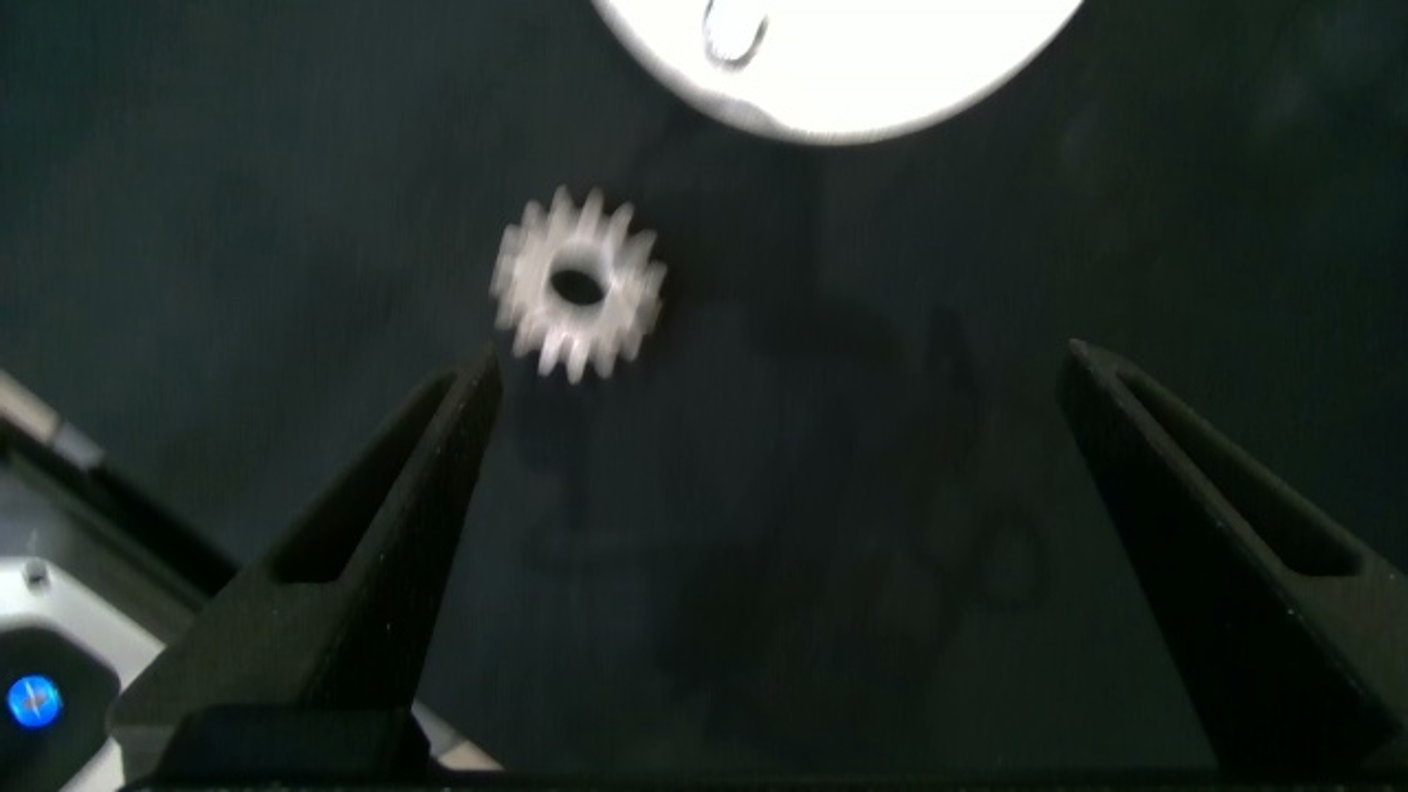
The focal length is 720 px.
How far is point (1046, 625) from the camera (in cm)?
22.3
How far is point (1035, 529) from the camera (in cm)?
21.3
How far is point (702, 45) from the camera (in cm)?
17.4
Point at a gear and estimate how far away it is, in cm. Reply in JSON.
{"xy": [568, 240], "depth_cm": 16.9}
